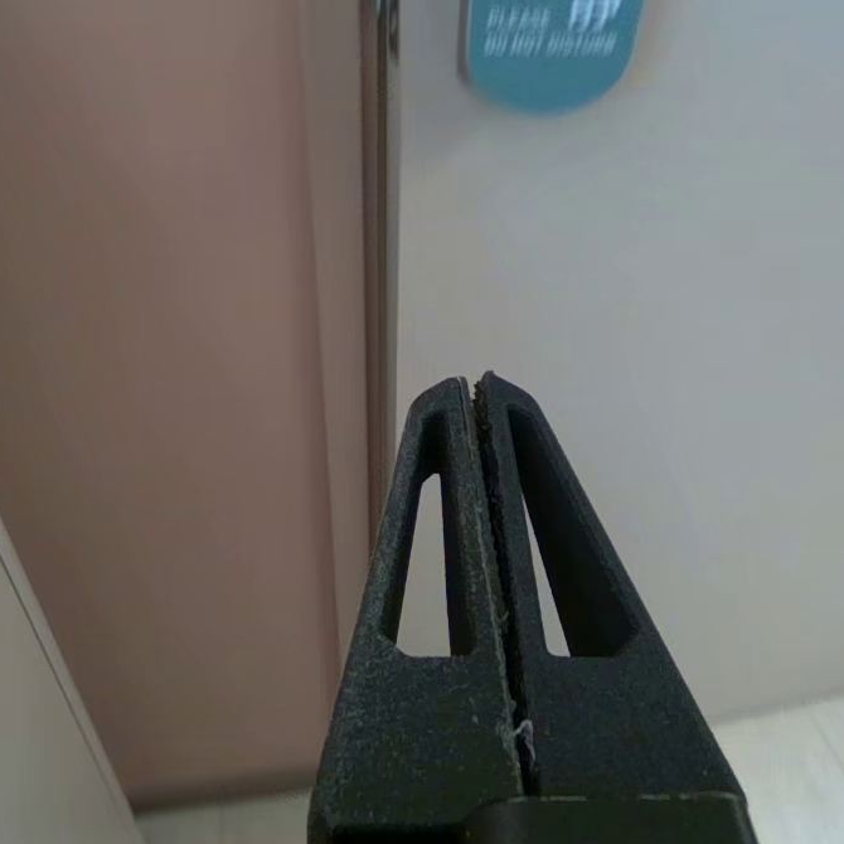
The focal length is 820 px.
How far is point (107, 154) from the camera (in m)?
0.501
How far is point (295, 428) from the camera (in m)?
0.653
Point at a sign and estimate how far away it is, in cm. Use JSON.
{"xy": [551, 27], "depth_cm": 39.9}
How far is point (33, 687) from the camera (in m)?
0.575
